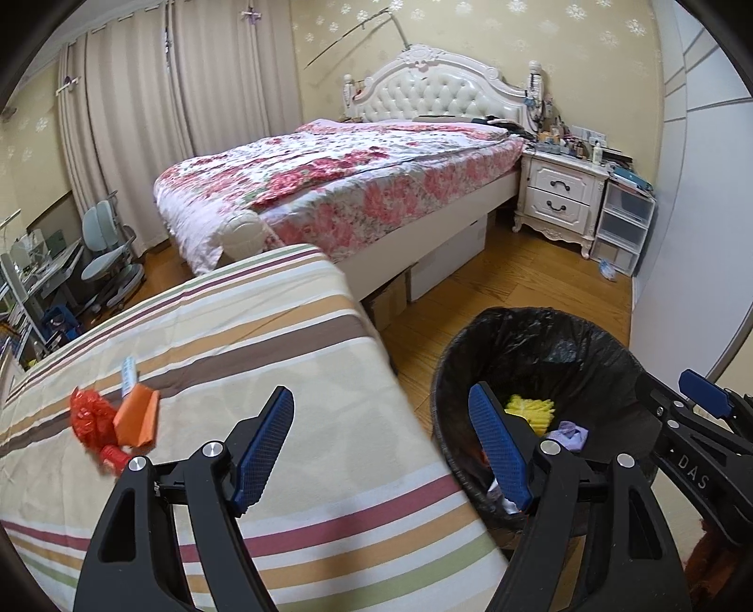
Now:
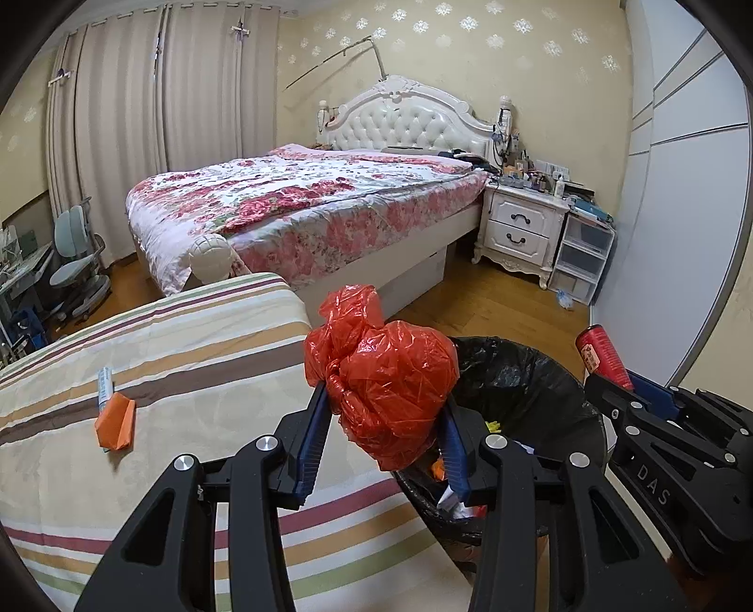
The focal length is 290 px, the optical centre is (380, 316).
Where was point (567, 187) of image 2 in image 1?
[605, 153]
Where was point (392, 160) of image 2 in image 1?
[424, 128]
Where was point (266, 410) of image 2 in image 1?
[303, 397]
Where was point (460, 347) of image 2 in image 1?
[513, 318]
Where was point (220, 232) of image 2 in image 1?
[251, 207]
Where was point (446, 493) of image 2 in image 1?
[494, 483]
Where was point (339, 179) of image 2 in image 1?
[372, 148]
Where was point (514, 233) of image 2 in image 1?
[554, 201]
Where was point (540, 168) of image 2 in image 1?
[577, 133]
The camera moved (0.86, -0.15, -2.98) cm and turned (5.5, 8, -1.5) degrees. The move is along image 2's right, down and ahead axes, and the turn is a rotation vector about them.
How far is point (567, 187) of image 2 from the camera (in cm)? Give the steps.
Same point in image 1: (605, 153)
Lens distortion: too large to triangulate
Depth by eye ≈ 144.7 cm
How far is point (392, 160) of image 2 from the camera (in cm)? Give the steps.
Same point in image 1: (424, 128)
Lens distortion: too large to triangulate
Depth by eye ≈ 151.1 cm
